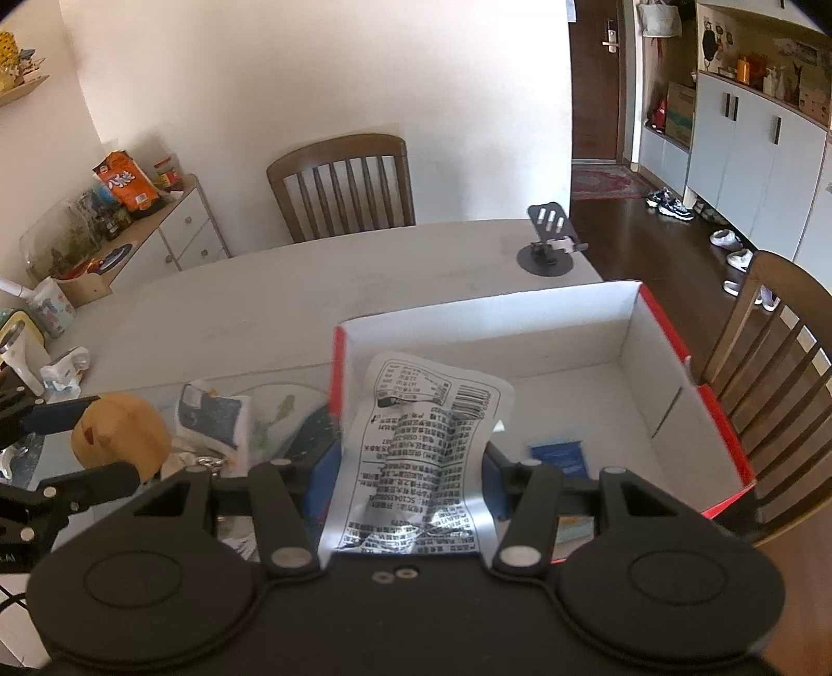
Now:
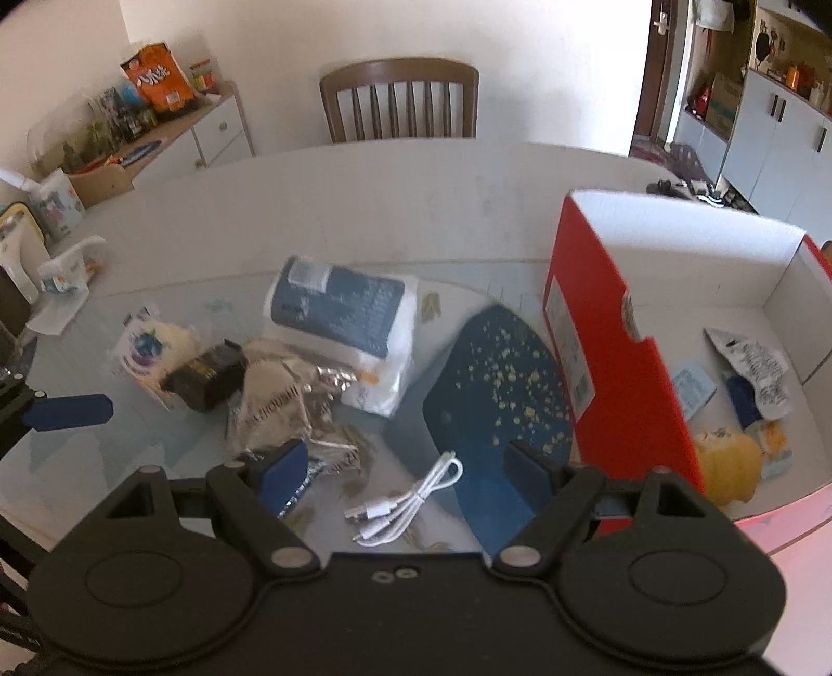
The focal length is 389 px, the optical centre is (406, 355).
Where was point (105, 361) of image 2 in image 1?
hidden
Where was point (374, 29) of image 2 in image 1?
[308, 113]
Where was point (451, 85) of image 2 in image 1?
[384, 157]
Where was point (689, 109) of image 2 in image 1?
[649, 125]
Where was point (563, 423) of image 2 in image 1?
hidden
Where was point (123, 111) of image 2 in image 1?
[101, 210]
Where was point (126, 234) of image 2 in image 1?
[105, 340]
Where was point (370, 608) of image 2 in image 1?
on the gripper
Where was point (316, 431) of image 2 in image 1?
hidden
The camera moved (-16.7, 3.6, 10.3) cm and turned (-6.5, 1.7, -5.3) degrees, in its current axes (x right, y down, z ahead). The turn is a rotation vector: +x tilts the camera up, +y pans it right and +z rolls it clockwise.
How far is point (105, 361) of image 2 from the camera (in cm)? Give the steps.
Same point in image 1: hidden, so can't triangulate
Depth by eye ~ 30.7 cm
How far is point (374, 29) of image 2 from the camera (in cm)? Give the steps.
Same point in image 1: (308, 113)
Lens distortion: too large to triangulate
Depth by eye ~ 80.6 cm
